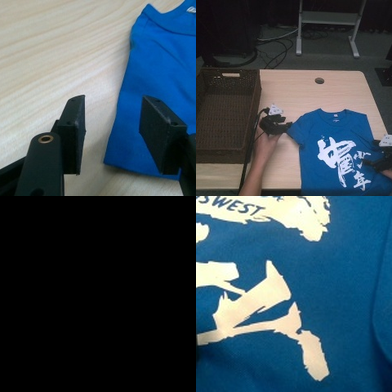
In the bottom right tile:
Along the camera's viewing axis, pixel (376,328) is 83 mm out.
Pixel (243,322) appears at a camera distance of 100 mm.
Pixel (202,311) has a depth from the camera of 99 mm.
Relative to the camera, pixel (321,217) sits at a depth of 124 mm.
